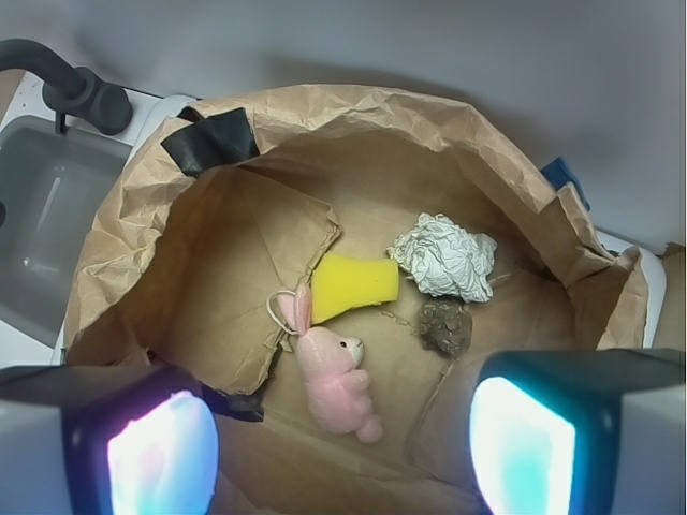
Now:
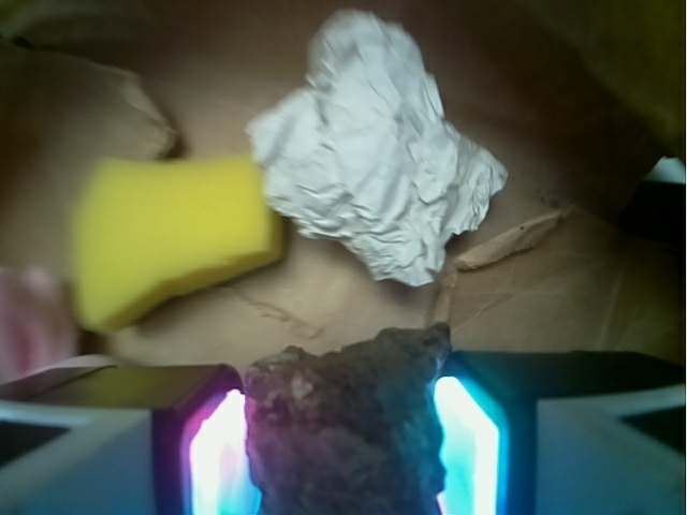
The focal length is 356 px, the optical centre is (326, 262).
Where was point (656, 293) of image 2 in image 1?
[556, 305]
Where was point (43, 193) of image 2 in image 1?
[261, 252]
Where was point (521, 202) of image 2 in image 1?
[498, 264]
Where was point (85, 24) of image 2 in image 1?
[280, 161]
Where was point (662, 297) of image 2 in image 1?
[559, 307]
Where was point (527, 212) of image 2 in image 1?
[500, 269]
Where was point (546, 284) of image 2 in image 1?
[509, 301]
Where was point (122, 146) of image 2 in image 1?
[309, 231]
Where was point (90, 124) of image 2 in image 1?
[289, 218]
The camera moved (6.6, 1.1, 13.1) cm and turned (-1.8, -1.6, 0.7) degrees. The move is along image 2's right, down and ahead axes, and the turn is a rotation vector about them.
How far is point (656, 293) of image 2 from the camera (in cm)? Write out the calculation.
Match in image 1: (556, 305)
Lens distortion: too large to triangulate
Depth by eye ≈ 9.1 cm
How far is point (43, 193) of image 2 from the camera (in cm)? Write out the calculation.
Match in image 1: (261, 252)
Lens distortion: too large to triangulate
Depth by eye ≈ 12.4 cm
